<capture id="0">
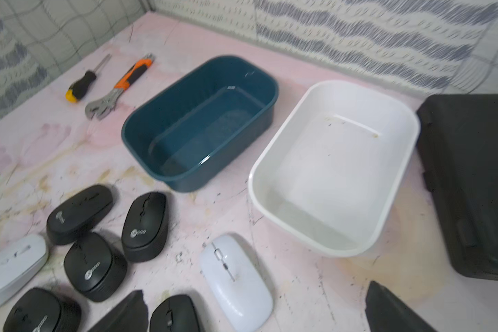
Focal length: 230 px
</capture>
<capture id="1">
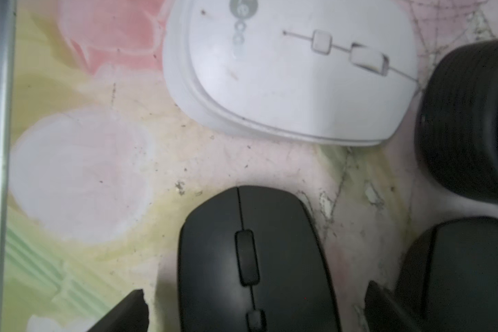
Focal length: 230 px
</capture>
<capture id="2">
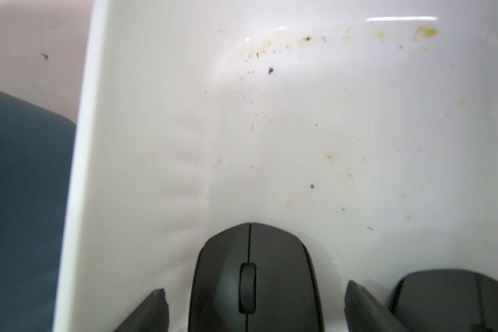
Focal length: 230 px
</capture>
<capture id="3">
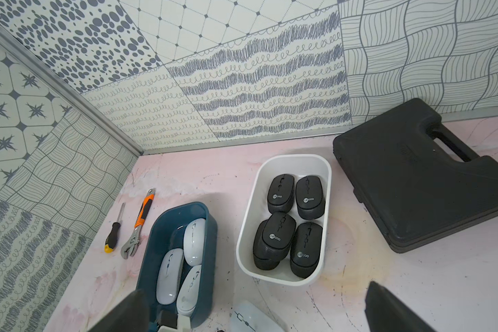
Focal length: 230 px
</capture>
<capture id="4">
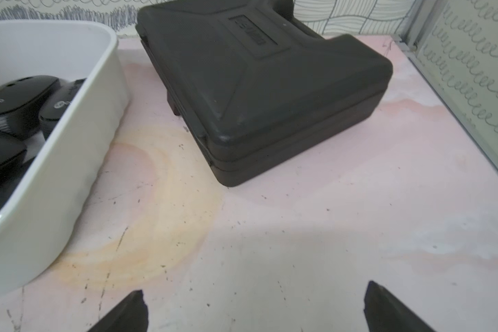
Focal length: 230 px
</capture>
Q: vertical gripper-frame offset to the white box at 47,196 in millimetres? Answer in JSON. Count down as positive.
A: {"down_mm": -10}
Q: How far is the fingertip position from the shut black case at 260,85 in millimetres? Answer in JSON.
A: {"result_mm": 143}
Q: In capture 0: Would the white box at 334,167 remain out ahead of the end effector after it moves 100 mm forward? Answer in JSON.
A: {"result": true}
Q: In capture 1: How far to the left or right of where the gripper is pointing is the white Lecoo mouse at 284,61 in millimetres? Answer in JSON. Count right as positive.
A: {"right_mm": 9}
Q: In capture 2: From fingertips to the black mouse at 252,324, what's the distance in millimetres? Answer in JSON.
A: {"result_mm": 8}
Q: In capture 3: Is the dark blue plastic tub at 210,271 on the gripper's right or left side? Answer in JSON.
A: {"result": "left"}
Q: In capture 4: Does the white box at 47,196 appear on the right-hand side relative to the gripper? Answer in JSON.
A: {"result": false}
